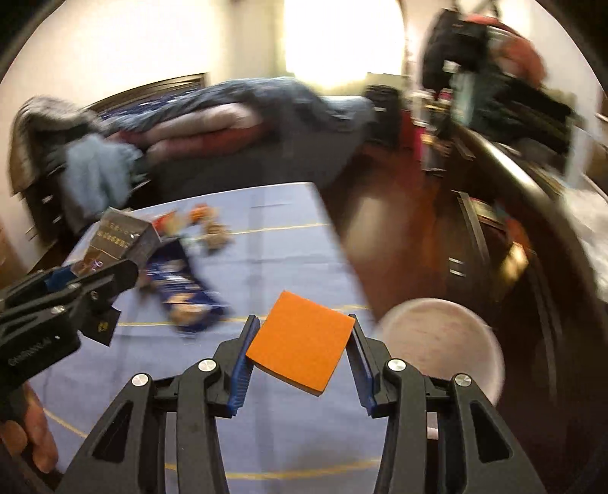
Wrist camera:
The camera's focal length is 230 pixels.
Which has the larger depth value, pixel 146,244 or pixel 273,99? Pixel 273,99.
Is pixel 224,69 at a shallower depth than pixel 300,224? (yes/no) No.
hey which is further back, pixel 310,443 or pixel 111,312 Pixel 310,443.
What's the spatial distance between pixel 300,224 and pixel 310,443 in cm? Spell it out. Twenty-nine centimetres.
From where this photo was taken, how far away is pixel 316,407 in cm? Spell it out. Seventeen centimetres.
